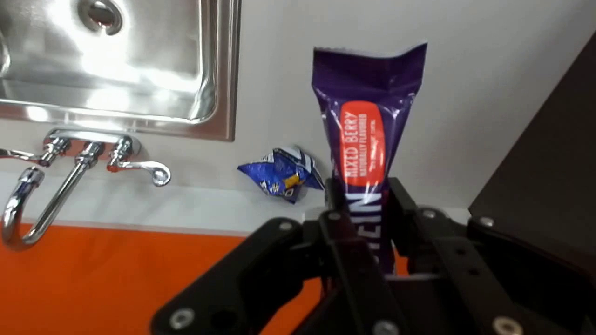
point (243, 25) distance from lens (centimeters) = 48.3
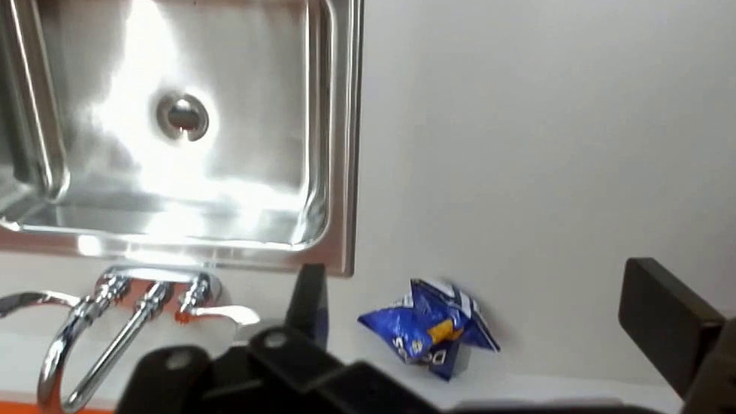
point (193, 256) distance from lens (centimeters) = 67.6
